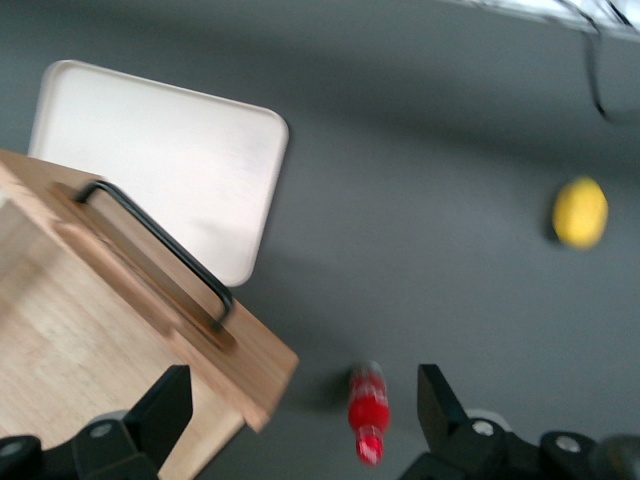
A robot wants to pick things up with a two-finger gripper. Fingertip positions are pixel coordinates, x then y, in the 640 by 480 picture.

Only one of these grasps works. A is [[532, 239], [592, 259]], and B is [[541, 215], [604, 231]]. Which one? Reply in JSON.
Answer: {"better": "B", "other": "misses"}

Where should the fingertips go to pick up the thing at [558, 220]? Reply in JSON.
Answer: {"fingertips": [[547, 205], [605, 220]]}

